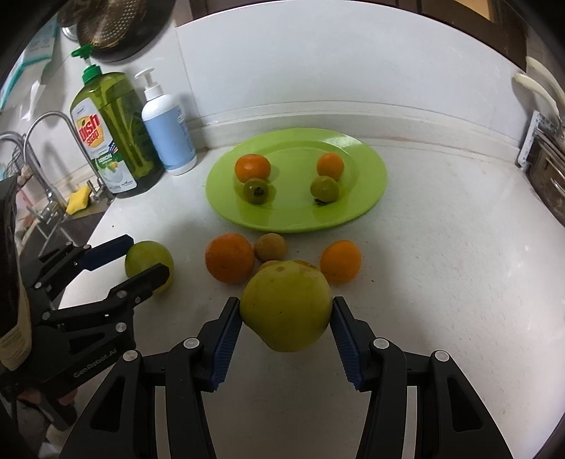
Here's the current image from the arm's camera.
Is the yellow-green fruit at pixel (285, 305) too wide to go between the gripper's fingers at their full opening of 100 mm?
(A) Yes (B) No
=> B
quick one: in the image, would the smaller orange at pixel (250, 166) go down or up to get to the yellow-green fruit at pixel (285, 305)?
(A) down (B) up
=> A
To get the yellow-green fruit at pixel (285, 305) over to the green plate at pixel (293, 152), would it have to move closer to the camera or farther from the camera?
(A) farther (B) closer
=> A
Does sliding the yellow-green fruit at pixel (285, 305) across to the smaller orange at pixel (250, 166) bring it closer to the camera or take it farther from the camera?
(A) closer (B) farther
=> B
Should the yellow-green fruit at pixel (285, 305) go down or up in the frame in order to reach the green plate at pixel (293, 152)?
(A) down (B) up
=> B
